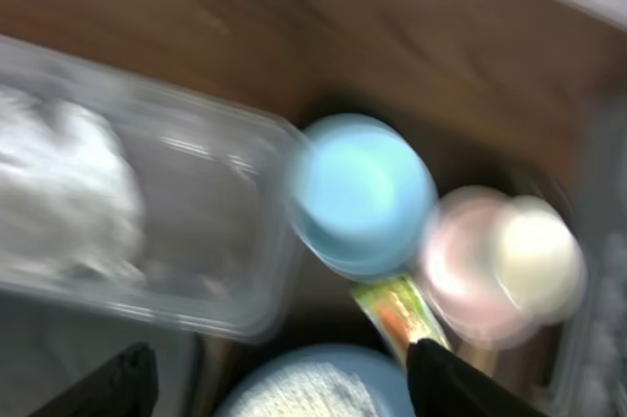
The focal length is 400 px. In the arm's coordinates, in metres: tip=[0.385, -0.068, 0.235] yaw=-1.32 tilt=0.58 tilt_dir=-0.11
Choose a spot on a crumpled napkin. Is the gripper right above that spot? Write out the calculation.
Crumpled napkin: pixel (20, 171)
Where the gripper would land: (212, 284)
Gap right in the picture ≈ -0.142 m
Gap up in the picture ≈ 0.083 m
Picture right, in the arm's axes = (cos(yaw), sin(yaw)) = (cos(-1.32), sin(-1.32)) = (0.248, -0.969)
Picture up, in the arm's axes = (-sin(yaw), cos(yaw)) = (0.969, 0.248)
Move = gap right × picture right + gap up × picture up = -0.142 × (0.248, -0.969) + 0.083 × (0.969, 0.248) = (0.045, 0.158) m
Target = tip + move = (0.385, -0.068) + (0.045, 0.158) = (0.430, 0.090) m
Distance to move = √(0.045² + 0.158²) = 0.164 m
Lined up (within 0.02 m)? 0.164 ≥ 0.02, so no
